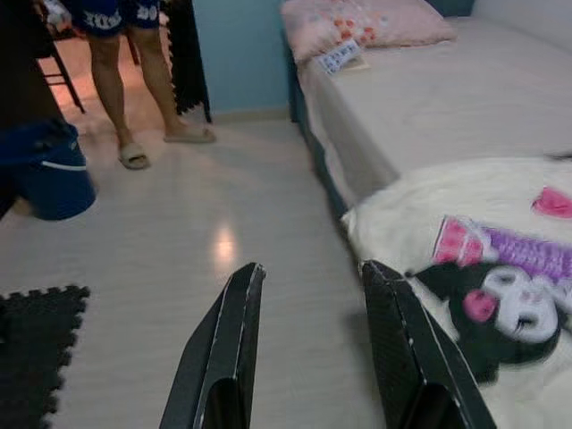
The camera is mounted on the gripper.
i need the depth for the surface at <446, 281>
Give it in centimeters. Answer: About 53 cm.
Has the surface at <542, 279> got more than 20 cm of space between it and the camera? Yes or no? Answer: yes
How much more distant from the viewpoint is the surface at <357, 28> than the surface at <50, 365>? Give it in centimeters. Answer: Close to 44 cm.
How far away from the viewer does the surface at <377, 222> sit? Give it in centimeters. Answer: I'd say 66 cm.
